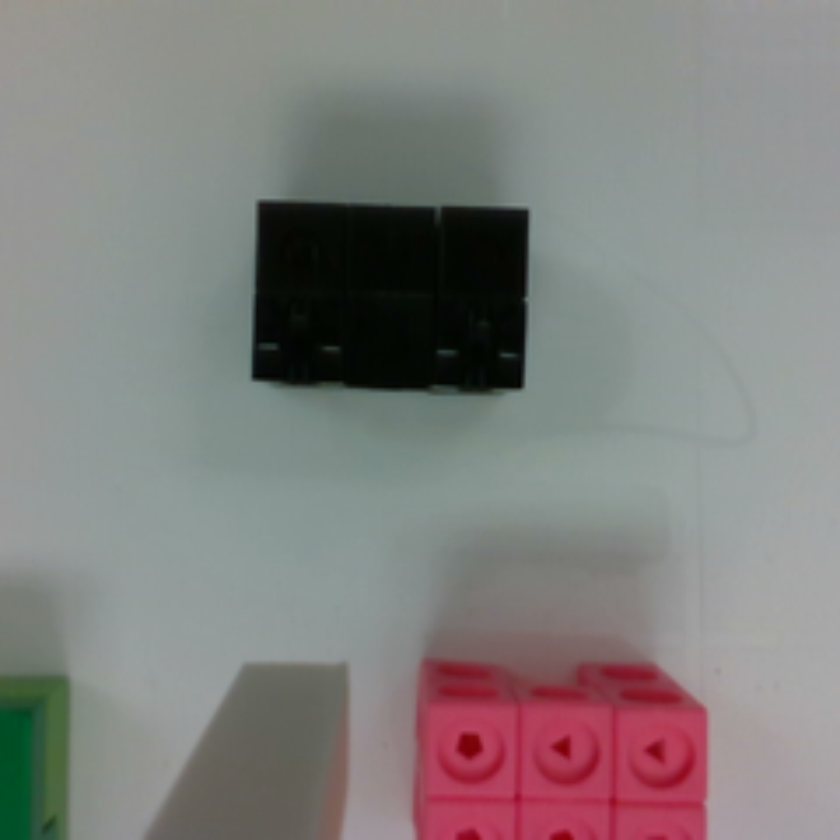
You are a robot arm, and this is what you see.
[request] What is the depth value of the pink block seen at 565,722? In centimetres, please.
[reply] 22.5 cm
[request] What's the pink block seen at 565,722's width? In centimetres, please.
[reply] 1.8 cm
